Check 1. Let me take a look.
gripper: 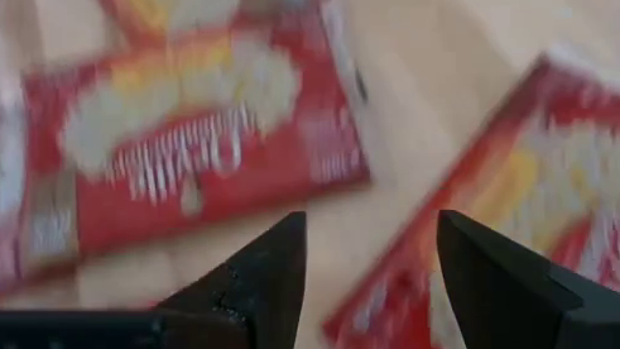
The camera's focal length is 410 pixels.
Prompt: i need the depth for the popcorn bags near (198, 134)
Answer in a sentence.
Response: The camera depth at the popcorn bags near (198, 134) is 19.2 centimetres.

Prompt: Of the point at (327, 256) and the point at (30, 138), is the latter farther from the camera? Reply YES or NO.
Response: YES

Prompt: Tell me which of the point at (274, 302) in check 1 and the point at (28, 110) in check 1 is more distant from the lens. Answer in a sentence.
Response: Of the point at (274, 302) in check 1 and the point at (28, 110) in check 1, the one with the larger depth is the point at (28, 110) in check 1.

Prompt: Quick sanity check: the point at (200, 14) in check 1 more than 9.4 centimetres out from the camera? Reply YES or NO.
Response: YES

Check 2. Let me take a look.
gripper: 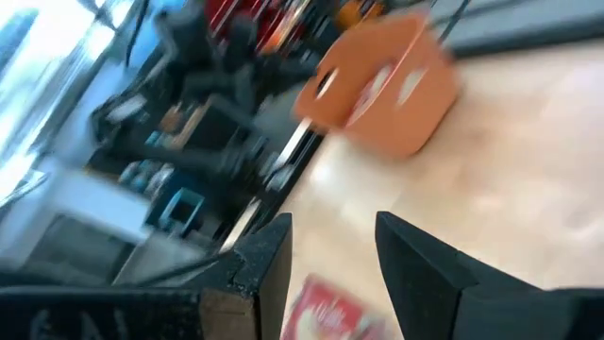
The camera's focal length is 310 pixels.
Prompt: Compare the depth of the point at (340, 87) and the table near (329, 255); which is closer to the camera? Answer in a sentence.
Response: For the point at (340, 87) versus the table near (329, 255), closer to the camera is the table near (329, 255).

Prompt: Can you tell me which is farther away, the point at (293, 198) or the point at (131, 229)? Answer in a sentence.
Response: Seen from the camera, of the point at (293, 198) and the point at (131, 229) the further one is the point at (131, 229).

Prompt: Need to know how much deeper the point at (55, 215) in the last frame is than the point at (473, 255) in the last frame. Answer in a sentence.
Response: The range offset of the point at (55, 215) in the last frame beyond the point at (473, 255) in the last frame is 415.7 centimetres.

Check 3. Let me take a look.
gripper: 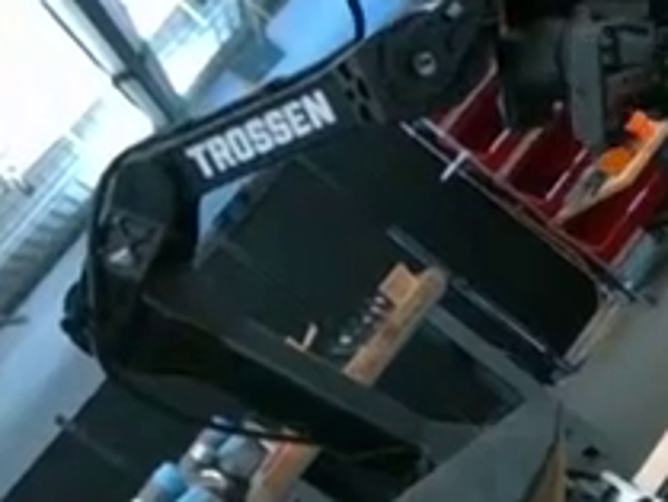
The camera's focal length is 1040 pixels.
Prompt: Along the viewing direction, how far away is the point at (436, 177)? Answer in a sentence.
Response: From the look of it, the point at (436, 177) is 430.9 centimetres from the camera.

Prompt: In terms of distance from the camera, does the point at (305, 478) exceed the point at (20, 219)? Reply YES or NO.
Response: NO

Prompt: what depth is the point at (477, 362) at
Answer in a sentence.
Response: The point at (477, 362) appears at a camera distance of 297.9 centimetres.

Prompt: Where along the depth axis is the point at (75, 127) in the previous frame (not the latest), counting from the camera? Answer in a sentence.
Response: The z-distance from the camera to the point at (75, 127) in the previous frame (not the latest) is 412.4 centimetres.

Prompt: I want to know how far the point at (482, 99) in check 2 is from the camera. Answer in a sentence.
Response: From the lens, the point at (482, 99) in check 2 is about 39.1 centimetres away.

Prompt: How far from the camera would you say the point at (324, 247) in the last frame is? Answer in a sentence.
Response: Along the camera's viewing axis, the point at (324, 247) in the last frame is 429.3 centimetres out.

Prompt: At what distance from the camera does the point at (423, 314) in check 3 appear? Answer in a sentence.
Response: Seen from the camera, the point at (423, 314) in check 3 lies at a depth of 277.5 centimetres.

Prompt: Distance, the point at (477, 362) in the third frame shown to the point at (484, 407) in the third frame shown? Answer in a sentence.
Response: Between the point at (477, 362) in the third frame shown and the point at (484, 407) in the third frame shown, the distance is 28.2 centimetres.

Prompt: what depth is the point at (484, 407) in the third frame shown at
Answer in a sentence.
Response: The range from the camera to the point at (484, 407) in the third frame shown is 320.3 centimetres.

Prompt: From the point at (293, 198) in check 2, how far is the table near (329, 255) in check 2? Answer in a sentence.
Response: The distance from the point at (293, 198) in check 2 to the table near (329, 255) in check 2 is 22.4 centimetres.

